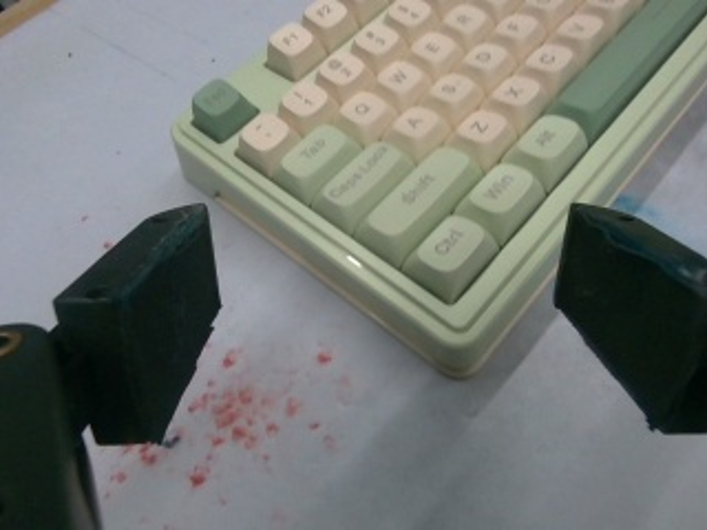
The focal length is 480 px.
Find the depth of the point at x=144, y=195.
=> around 8.3 inches
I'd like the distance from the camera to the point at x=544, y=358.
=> around 5.4 inches
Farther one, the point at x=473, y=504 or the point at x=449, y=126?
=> the point at x=449, y=126
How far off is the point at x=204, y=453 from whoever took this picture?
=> around 5.7 inches
